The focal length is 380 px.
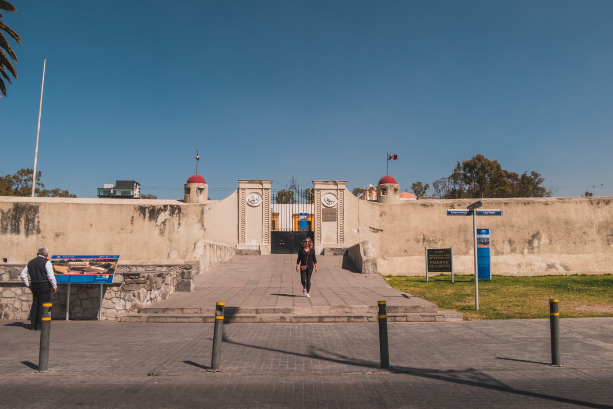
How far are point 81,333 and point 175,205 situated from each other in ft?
39.1

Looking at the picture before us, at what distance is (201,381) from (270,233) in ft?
48.7

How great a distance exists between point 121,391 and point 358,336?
13.1 feet

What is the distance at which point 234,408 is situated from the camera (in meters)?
3.91

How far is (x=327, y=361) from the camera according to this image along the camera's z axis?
548cm

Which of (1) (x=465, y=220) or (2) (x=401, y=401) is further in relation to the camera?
(1) (x=465, y=220)

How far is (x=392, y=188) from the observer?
19.6 metres

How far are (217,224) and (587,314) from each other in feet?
49.2

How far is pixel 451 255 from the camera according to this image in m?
15.1

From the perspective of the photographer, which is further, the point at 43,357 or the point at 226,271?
the point at 226,271

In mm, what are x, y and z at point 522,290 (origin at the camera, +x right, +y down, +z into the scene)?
(7150, 2832, 12578)

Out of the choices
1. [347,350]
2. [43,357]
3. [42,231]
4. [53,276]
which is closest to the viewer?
[43,357]

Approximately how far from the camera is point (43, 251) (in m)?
7.51

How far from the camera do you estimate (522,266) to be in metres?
18.5

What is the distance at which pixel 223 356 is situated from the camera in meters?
5.67

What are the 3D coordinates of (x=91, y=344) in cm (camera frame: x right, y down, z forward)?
(-358, 233, 633)

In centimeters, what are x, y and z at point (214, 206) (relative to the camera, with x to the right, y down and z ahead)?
(-460, 12, 1895)

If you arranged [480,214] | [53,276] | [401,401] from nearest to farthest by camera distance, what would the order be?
[401,401] < [53,276] < [480,214]

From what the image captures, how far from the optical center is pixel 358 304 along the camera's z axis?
352 inches

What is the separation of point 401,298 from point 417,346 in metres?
3.53

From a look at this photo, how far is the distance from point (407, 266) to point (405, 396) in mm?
15037

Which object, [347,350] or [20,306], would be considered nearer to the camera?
[347,350]

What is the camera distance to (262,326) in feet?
25.6
